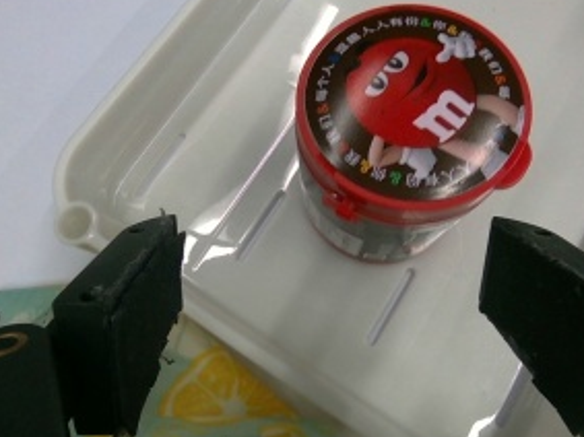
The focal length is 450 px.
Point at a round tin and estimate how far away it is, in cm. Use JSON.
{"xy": [413, 93], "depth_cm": 11.9}
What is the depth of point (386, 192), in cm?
11.4
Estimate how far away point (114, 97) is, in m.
0.177
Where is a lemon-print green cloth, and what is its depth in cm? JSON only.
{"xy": [215, 415], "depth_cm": 14.0}
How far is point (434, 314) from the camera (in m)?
0.177
